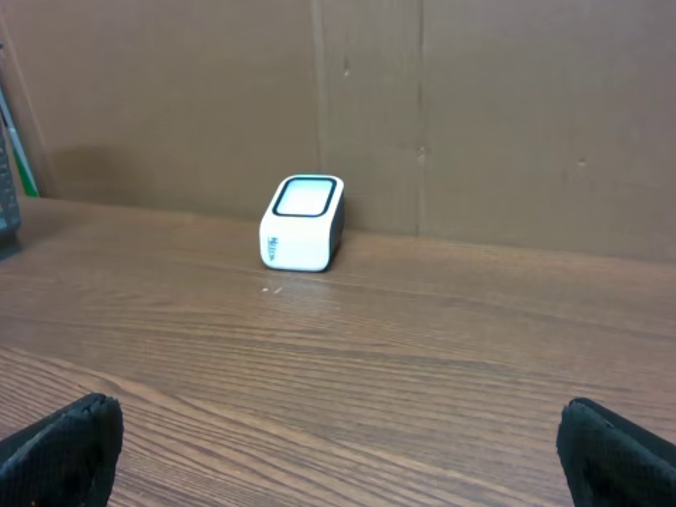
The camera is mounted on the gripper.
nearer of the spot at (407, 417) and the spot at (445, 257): The spot at (407, 417).
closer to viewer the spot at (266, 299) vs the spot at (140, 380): The spot at (140, 380).
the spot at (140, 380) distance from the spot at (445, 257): 38 centimetres.
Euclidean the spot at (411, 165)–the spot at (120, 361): 42 centimetres.
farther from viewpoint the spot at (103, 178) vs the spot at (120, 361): The spot at (103, 178).
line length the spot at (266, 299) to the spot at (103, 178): 55 centimetres.
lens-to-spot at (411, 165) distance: 62 centimetres.
